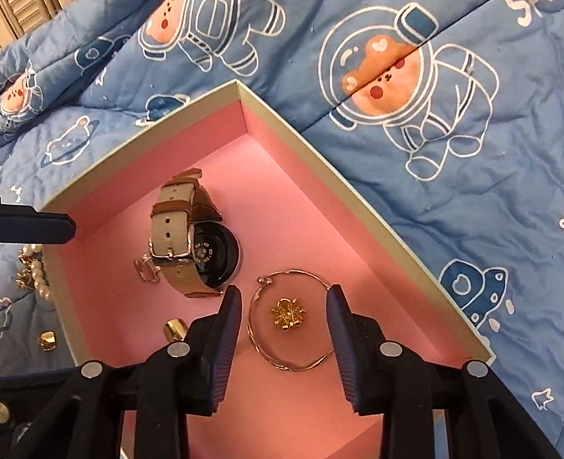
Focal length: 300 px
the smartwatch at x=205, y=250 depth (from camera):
16.0 centimetres
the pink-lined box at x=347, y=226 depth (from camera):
15.3 centimetres
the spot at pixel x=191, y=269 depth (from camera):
12.0 centimetres
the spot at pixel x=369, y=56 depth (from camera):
13.4 centimetres
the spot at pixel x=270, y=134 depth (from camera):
16.8 centimetres
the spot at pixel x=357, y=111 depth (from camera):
15.6 centimetres
